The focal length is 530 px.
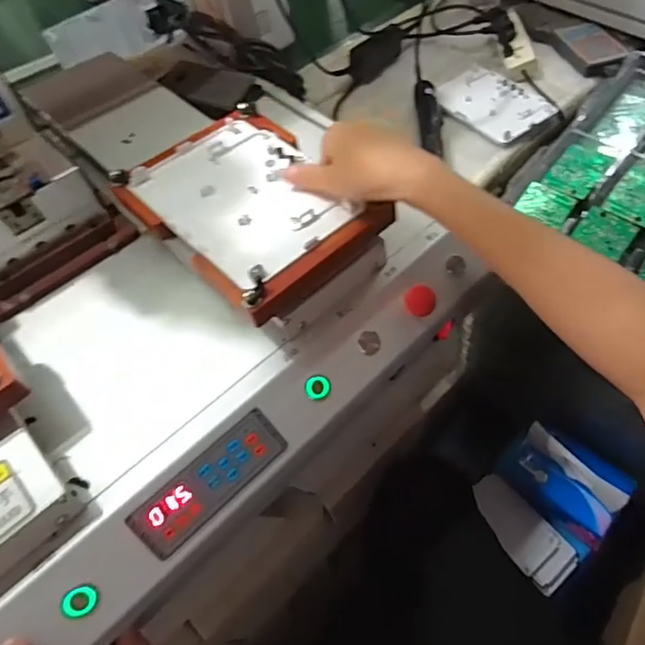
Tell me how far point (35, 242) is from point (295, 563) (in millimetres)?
510

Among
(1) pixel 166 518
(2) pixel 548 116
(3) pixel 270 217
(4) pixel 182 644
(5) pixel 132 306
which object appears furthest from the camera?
(2) pixel 548 116

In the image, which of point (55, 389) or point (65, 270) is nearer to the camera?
point (55, 389)

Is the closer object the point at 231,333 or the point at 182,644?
the point at 231,333

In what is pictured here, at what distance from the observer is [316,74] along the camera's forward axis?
34.40 inches

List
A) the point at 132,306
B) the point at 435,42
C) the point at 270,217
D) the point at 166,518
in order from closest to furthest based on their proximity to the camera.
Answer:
1. the point at 166,518
2. the point at 270,217
3. the point at 132,306
4. the point at 435,42

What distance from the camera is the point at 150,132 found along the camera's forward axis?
0.608 m

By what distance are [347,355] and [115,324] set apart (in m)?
0.207

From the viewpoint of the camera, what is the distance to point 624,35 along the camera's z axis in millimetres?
849

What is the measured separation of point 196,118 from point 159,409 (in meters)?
0.332

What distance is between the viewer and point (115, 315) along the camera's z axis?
0.510 meters

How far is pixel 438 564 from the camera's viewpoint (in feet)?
2.205

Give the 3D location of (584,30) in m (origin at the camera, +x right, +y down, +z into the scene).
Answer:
(0.474, -0.529, 0.867)

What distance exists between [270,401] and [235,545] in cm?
33.2

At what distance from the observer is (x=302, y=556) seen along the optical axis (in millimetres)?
755

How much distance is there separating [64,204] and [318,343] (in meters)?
0.268

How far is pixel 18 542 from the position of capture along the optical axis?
1.306 ft

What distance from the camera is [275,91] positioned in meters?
0.692

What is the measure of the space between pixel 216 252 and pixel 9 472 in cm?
20.5

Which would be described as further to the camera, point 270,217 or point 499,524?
point 499,524

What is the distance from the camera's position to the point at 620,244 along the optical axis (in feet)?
1.856

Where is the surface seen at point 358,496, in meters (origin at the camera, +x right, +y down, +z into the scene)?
(0.056, 0.238, 0.748)

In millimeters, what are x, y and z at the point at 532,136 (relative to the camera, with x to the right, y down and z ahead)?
(328, -290, 767)
